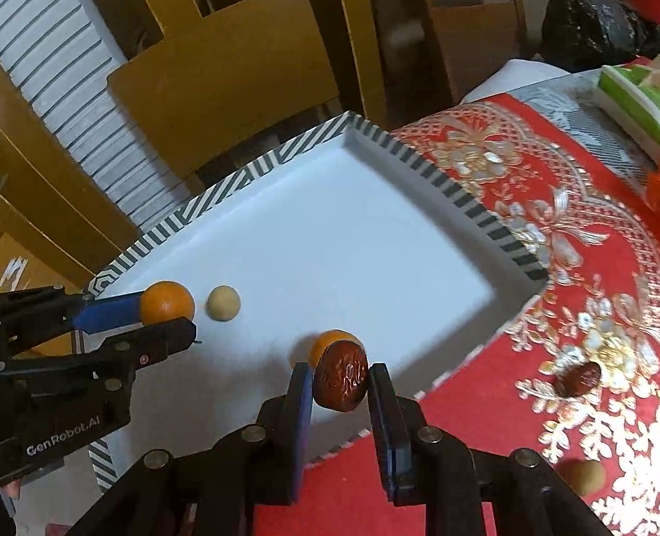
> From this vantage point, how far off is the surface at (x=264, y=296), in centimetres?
Approximately 23.2 cm.
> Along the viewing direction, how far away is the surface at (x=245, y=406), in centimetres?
Approximately 19.2 cm.
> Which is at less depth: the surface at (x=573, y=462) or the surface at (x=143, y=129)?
The surface at (x=573, y=462) is closer to the camera.
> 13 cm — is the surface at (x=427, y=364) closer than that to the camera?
No.
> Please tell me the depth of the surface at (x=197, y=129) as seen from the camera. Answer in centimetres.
Somewhere near 53.0 cm.
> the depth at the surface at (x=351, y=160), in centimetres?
The surface at (x=351, y=160) sits about 28.8 cm away.
